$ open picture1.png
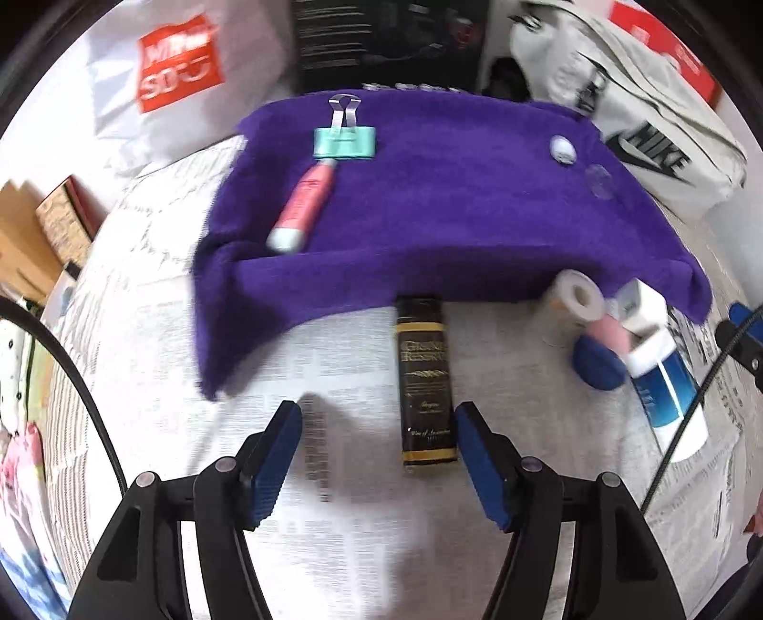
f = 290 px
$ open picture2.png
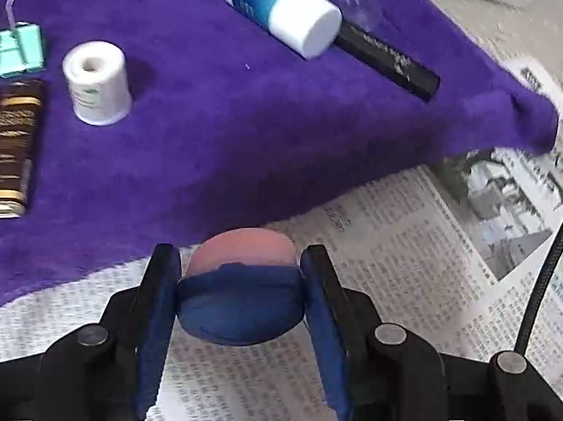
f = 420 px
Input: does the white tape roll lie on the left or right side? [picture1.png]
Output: Right.
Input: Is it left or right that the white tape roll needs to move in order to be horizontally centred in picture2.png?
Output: Right.
